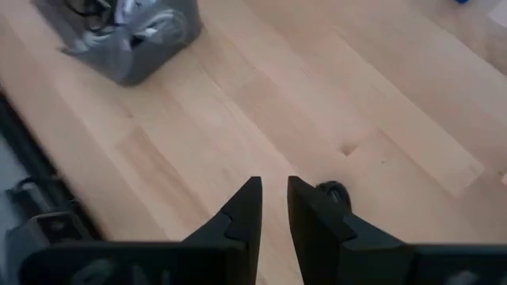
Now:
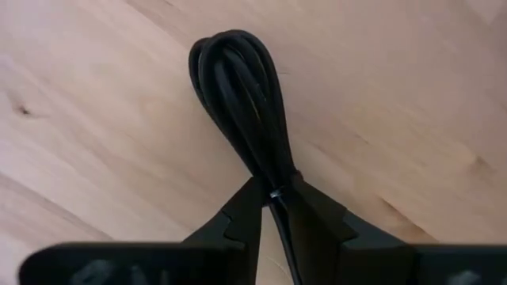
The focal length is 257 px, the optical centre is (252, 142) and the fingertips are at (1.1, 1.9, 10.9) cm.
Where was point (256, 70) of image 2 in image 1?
[341, 193]
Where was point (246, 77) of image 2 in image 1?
[337, 195]
